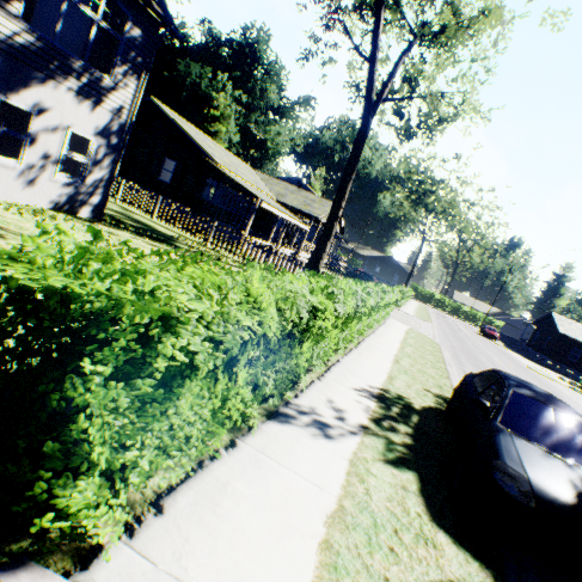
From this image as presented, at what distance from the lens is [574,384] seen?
3238 cm

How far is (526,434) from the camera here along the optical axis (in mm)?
4868

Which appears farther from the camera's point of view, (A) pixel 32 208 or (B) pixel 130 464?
(A) pixel 32 208

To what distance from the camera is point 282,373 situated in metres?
4.59

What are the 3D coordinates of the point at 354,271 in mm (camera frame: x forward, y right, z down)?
(45573, 7768, -2127)

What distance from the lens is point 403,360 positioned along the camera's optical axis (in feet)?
39.0

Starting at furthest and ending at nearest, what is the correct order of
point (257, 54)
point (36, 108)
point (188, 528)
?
point (257, 54) > point (36, 108) > point (188, 528)

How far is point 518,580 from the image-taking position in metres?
3.48

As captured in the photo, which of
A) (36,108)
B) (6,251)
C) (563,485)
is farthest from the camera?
(36,108)

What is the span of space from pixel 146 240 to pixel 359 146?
10.4 meters

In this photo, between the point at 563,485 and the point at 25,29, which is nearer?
the point at 563,485

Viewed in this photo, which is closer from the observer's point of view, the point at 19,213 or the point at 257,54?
the point at 19,213

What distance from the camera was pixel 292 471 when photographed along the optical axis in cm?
392

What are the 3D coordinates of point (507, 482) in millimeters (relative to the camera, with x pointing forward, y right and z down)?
(4100, 2538, 2243)

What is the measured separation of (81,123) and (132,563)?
13.4 metres

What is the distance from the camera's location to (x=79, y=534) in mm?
2325

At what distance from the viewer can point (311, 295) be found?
14.7 ft

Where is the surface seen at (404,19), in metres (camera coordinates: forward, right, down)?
(20.04, 5.86, -13.62)

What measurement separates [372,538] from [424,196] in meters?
58.3

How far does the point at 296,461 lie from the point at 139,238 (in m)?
12.2

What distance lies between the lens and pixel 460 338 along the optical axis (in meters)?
30.6

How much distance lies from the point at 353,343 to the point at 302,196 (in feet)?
95.2

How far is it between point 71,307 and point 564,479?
17.4 feet
